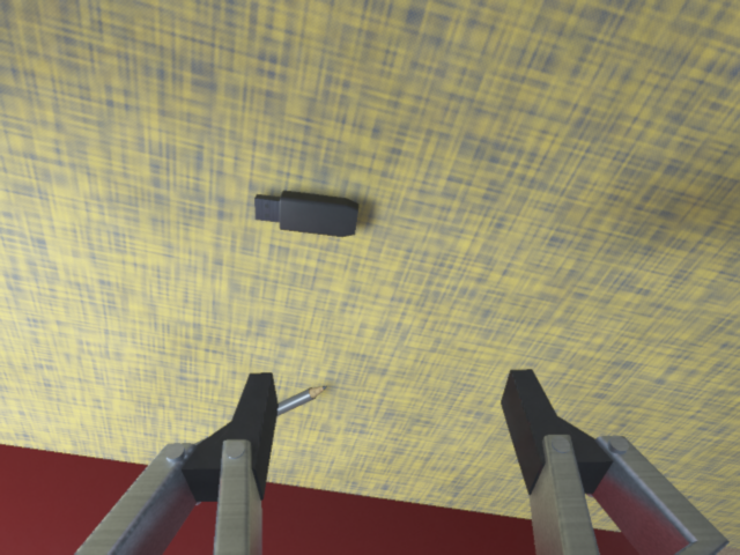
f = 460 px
### which one closer to camera, the surface at (x=309, y=339) or the plug at (x=309, y=213)?
A: the surface at (x=309, y=339)
B: the plug at (x=309, y=213)
B

### Checking: how far is the surface at (x=309, y=339) from the surface at (x=221, y=56)?
A: 16 cm
B: 9 cm
A

### Distance from camera: which is greater, the surface at (x=219, y=246) or the surface at (x=221, y=56)?
A: the surface at (x=219, y=246)
B: the surface at (x=221, y=56)
A

### Work out how far the surface at (x=452, y=500) is from the camera's viewpoint.
A: 41 cm
B: 21 cm
A

